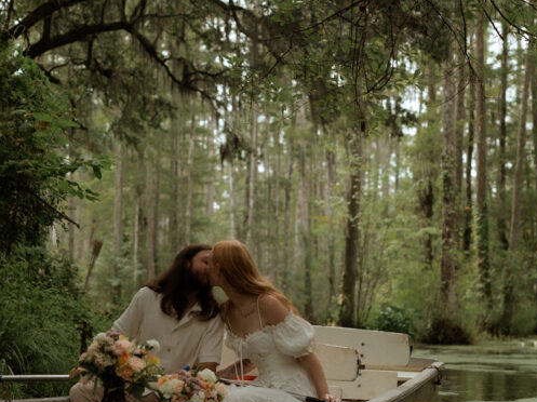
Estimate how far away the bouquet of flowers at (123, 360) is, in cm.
446.1
